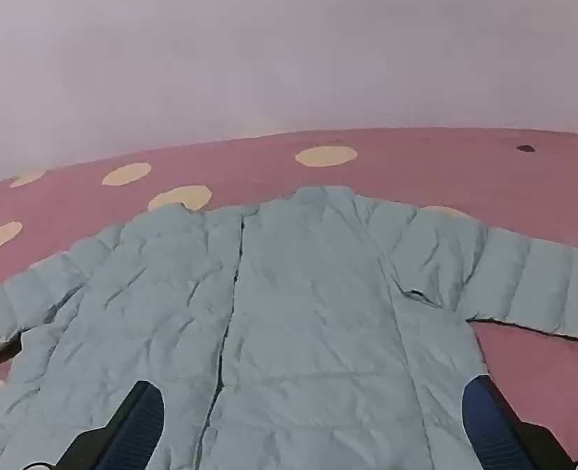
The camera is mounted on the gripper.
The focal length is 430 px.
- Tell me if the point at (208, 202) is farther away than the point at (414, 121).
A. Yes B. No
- B. No
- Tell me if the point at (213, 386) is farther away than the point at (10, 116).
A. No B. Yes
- A. No
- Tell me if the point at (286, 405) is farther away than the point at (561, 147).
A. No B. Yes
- A. No
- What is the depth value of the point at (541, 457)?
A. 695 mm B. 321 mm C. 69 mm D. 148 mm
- C. 69 mm
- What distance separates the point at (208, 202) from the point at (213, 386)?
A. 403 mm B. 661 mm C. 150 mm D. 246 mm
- A. 403 mm
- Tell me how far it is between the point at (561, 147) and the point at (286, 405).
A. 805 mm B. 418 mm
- A. 805 mm
